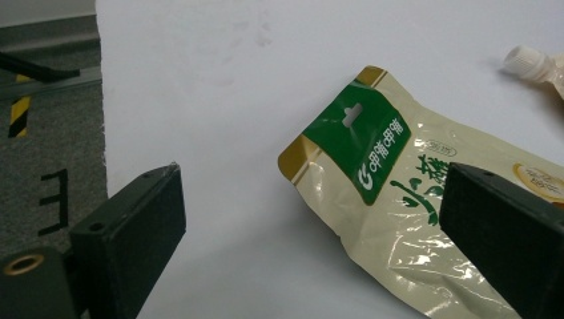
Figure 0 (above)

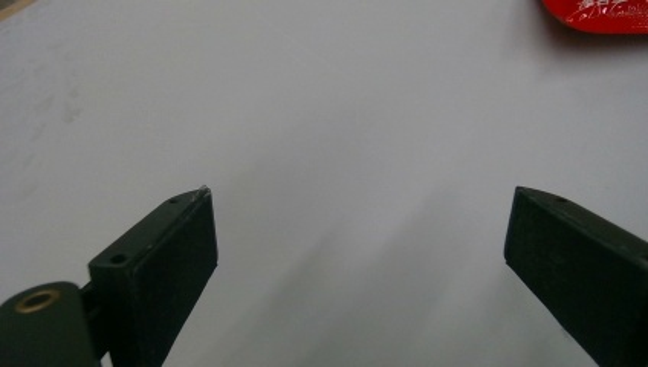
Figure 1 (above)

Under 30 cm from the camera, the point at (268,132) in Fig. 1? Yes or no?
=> Yes.
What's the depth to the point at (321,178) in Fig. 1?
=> Estimated at 15.5 cm.
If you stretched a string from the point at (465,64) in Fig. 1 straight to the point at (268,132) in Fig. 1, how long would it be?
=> That's roughly 11.0 cm.
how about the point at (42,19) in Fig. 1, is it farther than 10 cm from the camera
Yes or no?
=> Yes.
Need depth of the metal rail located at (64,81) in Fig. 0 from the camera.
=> That's 110.9 cm.
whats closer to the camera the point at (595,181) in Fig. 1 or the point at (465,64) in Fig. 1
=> Going with the point at (595,181) in Fig. 1.
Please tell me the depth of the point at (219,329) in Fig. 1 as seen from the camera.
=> It's roughly 12.9 cm from the lens.
